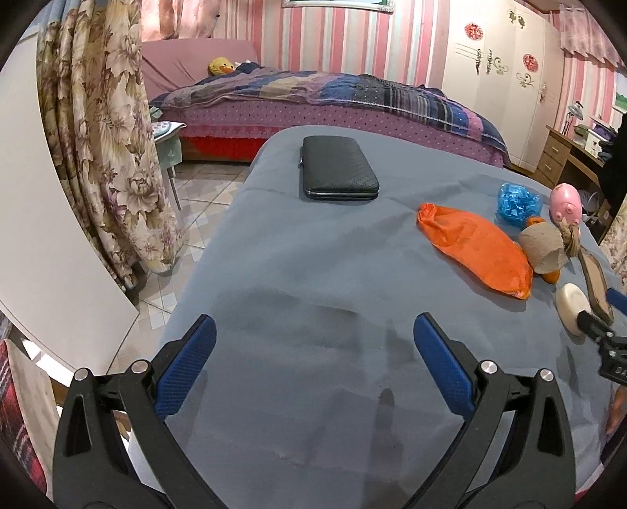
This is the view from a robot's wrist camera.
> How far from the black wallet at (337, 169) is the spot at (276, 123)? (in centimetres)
104.1 cm.
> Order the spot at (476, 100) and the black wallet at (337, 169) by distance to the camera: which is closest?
The black wallet at (337, 169).
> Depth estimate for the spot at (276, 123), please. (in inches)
44.1 in.
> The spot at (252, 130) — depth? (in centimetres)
116.6 cm.
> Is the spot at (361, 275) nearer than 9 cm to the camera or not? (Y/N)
N.
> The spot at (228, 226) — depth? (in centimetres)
21.0 cm.
